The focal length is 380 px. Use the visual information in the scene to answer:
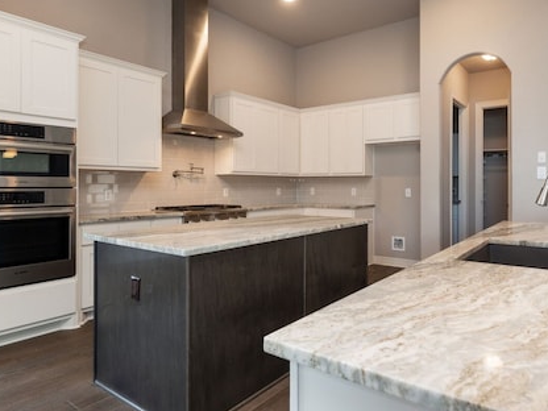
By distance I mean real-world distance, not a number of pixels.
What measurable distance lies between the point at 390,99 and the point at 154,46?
2871 millimetres

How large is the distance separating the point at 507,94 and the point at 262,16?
3790mm

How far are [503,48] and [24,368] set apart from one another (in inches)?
186

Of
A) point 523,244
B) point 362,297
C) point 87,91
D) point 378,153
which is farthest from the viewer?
point 378,153

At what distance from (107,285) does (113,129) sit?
194cm

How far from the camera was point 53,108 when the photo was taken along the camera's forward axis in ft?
10.3

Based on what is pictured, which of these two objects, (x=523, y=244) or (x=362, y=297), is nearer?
(x=362, y=297)

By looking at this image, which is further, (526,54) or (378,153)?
(378,153)

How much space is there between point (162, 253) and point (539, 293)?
5.12ft

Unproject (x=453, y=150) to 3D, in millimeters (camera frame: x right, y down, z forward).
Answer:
(2726, -826, 5403)

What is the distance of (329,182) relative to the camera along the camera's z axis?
5829mm

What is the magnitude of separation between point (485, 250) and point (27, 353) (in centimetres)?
308

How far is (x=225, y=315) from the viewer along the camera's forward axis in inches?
78.1

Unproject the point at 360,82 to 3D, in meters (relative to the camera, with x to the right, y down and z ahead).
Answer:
(1.31, -1.85, 5.49)

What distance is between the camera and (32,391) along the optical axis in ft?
7.79

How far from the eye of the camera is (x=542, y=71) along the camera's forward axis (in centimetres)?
325

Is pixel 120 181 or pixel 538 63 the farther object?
pixel 120 181

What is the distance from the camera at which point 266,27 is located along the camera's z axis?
211 inches

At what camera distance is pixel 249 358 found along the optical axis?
6.98 feet

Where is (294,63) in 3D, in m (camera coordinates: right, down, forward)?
(0.36, -2.37, 6.23)

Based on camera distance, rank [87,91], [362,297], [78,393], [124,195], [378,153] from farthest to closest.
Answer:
[378,153] → [124,195] → [87,91] → [78,393] → [362,297]

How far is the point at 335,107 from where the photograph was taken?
5.28 m

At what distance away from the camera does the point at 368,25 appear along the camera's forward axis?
5189 mm
